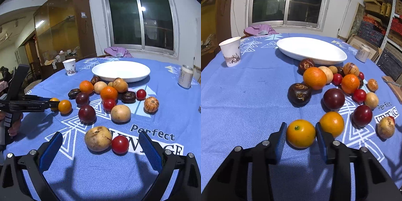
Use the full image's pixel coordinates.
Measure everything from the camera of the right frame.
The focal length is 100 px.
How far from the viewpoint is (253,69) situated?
0.22m

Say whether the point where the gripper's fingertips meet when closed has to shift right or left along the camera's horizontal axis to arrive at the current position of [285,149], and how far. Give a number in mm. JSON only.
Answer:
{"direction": "left", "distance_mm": 20}

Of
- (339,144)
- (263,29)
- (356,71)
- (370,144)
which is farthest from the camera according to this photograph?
(263,29)

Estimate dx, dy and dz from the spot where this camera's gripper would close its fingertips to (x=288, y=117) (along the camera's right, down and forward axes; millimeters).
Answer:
(-20, -10, 17)

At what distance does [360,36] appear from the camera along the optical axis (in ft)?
3.74

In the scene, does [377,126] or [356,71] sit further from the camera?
[356,71]

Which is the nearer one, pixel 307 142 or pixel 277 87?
pixel 307 142

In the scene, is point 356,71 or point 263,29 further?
point 263,29

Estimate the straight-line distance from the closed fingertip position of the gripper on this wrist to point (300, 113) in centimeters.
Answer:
3.0

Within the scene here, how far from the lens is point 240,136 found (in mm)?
110

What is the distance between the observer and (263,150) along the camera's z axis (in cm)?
6.6

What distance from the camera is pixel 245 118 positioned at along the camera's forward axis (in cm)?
13.1

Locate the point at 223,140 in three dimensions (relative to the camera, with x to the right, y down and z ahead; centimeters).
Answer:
(-11.7, 6.0, 9.7)

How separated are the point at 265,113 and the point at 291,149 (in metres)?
0.07

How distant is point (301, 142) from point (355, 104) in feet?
0.51

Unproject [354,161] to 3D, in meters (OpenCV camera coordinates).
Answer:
(0.047, 0.054, 0.062)

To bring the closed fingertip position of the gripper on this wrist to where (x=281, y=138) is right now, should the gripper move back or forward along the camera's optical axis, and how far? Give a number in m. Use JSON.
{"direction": "back", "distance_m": 0.042}

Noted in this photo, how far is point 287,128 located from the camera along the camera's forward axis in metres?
0.11

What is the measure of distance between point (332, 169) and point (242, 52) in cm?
44.8

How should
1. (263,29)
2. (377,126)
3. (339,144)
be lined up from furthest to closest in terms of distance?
(263,29)
(377,126)
(339,144)

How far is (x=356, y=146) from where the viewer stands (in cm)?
12.3

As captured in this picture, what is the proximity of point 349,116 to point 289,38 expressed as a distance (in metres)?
0.38

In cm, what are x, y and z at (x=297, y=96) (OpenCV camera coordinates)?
(-0.7, -0.7, 15.4)

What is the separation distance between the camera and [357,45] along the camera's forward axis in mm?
1127

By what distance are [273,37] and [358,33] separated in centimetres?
162.2

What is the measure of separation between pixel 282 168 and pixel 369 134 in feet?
0.53

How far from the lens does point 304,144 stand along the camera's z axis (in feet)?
0.33
